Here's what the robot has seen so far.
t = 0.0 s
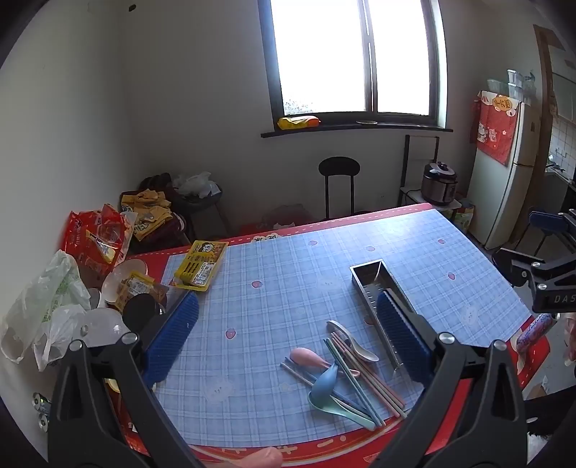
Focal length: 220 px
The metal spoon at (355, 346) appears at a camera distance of 15.5 in.
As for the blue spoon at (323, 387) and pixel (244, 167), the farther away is pixel (244, 167).
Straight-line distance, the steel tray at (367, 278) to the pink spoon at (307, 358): 10.5 in.
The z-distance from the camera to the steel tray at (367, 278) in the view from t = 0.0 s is 21.7 in.
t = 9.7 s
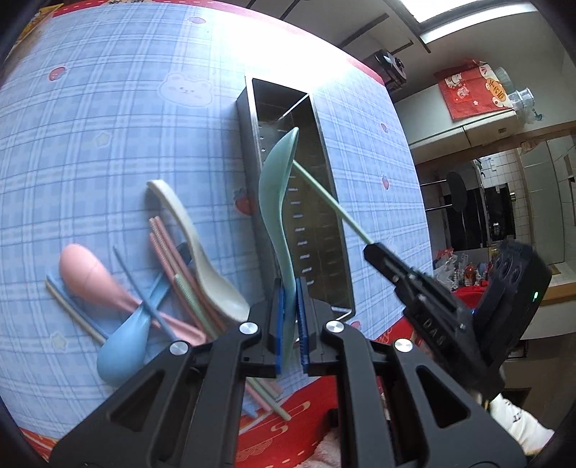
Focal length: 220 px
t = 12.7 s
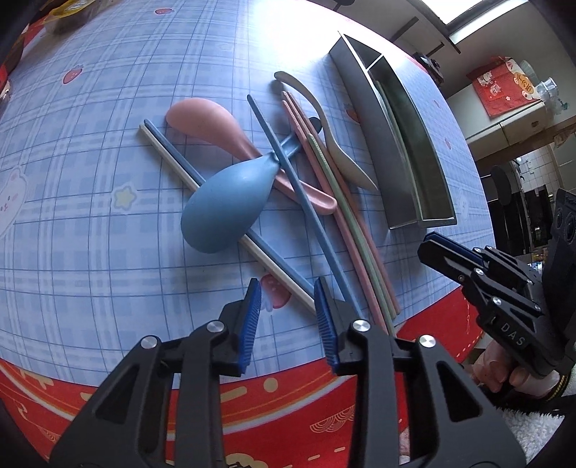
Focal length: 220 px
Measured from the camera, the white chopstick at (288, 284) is 5.6 in away.
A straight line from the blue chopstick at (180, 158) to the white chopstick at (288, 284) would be 4.4 in long.
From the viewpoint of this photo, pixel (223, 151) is 5.8 in away.
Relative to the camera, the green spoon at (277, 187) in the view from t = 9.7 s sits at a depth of 4.1 in.
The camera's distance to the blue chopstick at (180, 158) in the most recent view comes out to 5.2 in.
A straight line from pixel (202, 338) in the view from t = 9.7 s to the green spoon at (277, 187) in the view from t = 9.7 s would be 5.8 in long.
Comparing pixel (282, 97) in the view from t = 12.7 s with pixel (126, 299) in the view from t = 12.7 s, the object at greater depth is pixel (282, 97) in the view from t = 12.7 s.
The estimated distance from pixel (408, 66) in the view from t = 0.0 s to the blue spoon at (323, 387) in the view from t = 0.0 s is 77.7 in.
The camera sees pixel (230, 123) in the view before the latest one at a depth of 9.0 in.
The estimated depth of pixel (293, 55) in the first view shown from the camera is 41.9 in.
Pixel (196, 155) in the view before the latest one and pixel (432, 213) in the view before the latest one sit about 123.5 in from each other.
